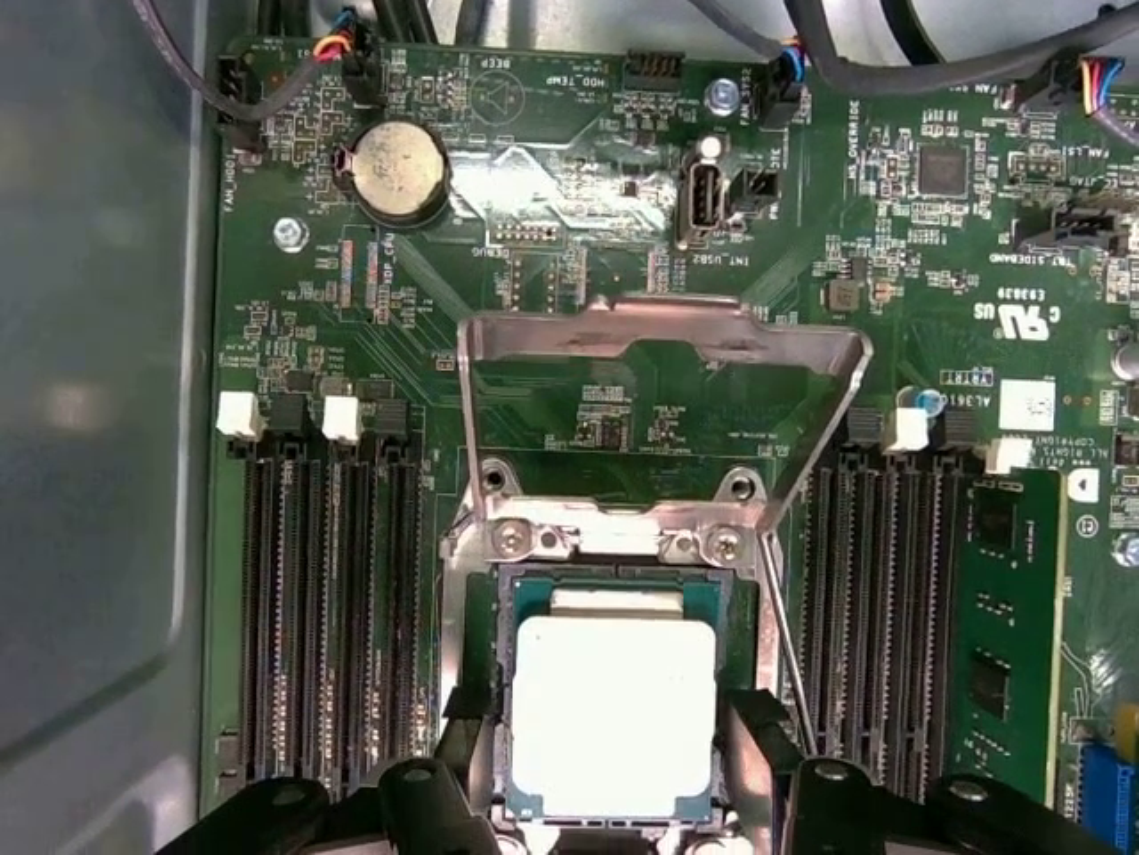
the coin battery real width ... 2 centimeters.
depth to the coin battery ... 15 centimeters.
